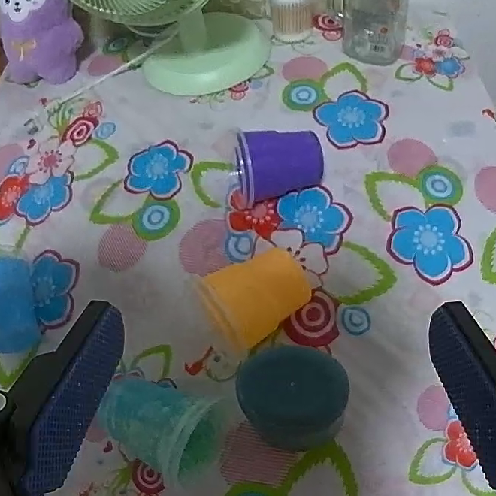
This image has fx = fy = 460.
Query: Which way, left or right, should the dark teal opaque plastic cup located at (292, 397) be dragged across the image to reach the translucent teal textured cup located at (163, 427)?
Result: Left
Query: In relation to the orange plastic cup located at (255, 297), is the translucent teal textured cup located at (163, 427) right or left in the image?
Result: Left
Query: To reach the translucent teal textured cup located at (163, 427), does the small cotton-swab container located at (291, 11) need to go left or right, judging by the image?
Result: Left
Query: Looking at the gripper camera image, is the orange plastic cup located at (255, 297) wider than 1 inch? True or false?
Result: True
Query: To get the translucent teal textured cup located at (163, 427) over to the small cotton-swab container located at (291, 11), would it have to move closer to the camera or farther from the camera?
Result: Farther
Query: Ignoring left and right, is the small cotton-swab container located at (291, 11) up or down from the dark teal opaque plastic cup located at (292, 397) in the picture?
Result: Up
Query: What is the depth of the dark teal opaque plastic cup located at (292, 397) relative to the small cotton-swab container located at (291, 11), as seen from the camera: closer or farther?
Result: Closer
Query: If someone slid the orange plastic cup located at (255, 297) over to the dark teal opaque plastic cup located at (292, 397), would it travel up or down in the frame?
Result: Down
